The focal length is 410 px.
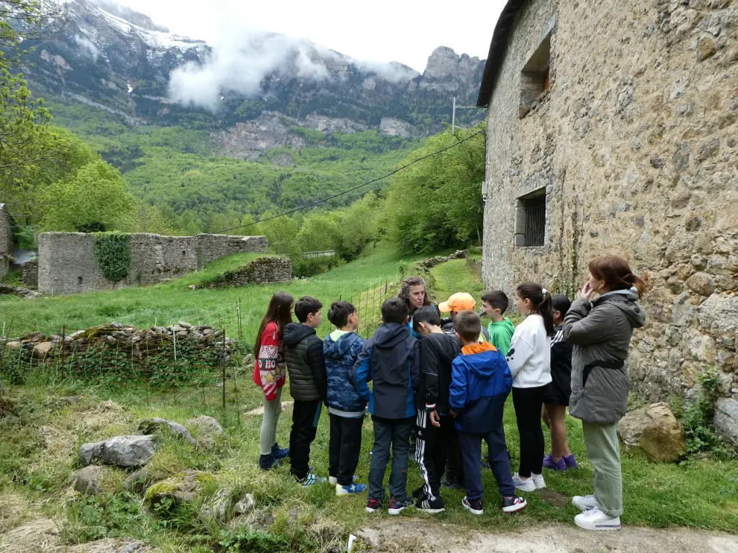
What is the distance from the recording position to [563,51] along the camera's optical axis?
6.68 metres

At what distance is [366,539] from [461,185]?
2365 centimetres

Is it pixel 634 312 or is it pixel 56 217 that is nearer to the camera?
pixel 634 312

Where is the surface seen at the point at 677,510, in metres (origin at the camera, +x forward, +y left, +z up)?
(2.75, -2.08, -1.58)

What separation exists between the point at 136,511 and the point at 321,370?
1.66m

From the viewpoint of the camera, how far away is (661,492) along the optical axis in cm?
298

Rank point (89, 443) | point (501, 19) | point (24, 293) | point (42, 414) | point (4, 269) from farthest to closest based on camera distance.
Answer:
point (4, 269), point (24, 293), point (501, 19), point (42, 414), point (89, 443)

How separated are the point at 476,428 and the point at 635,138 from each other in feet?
13.0

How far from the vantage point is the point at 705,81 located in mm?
3732

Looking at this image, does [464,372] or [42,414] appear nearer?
[464,372]

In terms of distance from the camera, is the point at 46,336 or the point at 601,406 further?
the point at 46,336

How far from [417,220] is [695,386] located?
2903 centimetres

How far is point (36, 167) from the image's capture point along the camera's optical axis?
316 inches

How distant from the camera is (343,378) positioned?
326 cm

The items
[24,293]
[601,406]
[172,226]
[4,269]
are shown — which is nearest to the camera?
[601,406]

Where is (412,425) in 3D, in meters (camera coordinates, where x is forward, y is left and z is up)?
(3.28, -0.35, -1.20)

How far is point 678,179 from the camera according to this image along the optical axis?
402cm

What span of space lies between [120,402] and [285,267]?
1339 cm

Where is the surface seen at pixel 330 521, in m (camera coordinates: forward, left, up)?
(2.78, 0.26, -1.67)

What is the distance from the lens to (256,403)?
19.8 ft

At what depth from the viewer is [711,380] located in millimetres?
3541

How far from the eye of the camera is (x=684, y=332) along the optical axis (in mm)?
3910

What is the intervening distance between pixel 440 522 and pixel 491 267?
9746 mm
